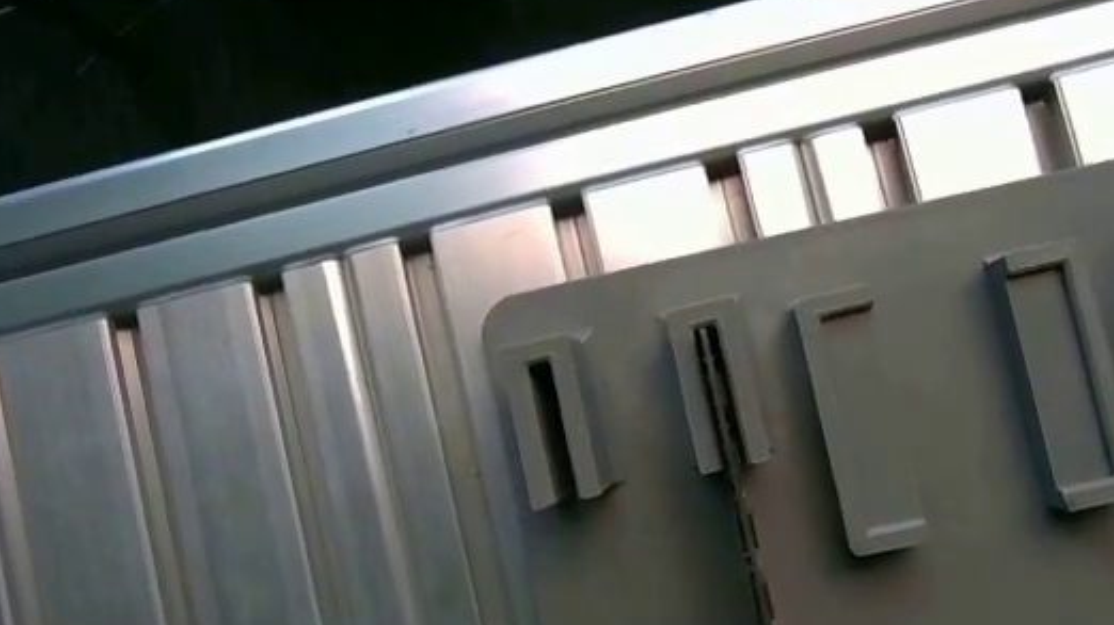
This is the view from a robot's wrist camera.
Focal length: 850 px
Q: How long is the low grey bracket at (1055,327) (mm)? Just the number.
A: 58
Q: What's the camera's distance to the low grey bracket at (1055,327) (mm)? Just the number.
A: 185
